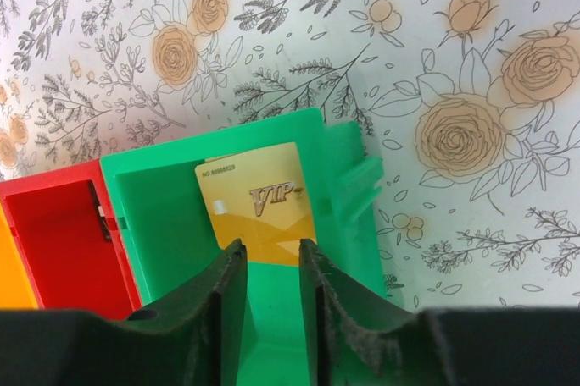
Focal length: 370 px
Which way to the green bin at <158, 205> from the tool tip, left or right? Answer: The answer is left.
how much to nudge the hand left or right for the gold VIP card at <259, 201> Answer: 0.008m to the left.
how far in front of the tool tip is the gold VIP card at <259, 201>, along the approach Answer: Approx. 0.049m.
